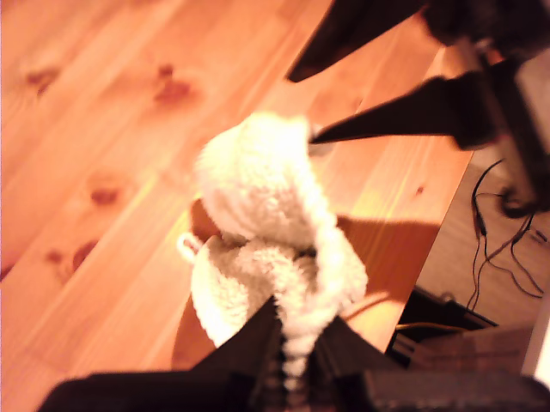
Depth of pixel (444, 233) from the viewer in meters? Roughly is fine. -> 1.22
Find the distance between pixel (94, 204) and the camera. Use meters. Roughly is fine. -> 0.36
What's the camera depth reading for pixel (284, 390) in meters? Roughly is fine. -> 0.10
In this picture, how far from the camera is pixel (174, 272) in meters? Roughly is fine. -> 0.35
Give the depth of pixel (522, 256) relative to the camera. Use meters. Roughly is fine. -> 1.23
